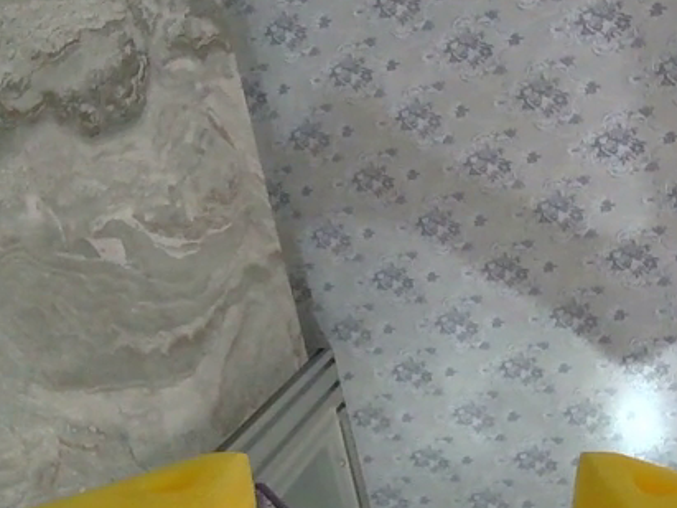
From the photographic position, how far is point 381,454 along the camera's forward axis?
77.2 cm

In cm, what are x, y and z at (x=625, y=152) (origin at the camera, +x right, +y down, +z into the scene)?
(26.6, -9.4, 57.8)

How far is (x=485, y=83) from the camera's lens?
0.60 meters

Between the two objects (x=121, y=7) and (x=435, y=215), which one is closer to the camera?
(x=121, y=7)

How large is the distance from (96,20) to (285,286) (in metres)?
0.33

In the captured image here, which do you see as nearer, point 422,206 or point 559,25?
point 559,25

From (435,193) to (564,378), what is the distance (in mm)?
237

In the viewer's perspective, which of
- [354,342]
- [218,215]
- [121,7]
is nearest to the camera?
[121,7]

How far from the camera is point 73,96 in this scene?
1.592 feet

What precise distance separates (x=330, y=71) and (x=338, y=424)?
409 mm

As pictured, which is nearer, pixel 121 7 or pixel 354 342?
pixel 121 7

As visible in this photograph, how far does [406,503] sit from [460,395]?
172 mm

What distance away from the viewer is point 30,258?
0.44 meters

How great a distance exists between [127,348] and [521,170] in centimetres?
38.5

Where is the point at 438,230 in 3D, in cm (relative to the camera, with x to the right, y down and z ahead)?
(10.4, -2.5, 66.1)

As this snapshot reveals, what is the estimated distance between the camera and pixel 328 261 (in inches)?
28.13

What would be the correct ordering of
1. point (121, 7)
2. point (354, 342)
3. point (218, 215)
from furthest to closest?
1. point (354, 342)
2. point (218, 215)
3. point (121, 7)

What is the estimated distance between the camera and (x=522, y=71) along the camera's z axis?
1.916 ft

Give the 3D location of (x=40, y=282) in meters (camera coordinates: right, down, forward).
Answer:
(-0.198, 0.019, 0.448)

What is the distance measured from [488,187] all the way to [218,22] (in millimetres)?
313

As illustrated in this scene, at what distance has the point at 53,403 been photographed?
449 mm

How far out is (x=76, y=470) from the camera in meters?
0.46

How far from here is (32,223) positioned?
44.6cm
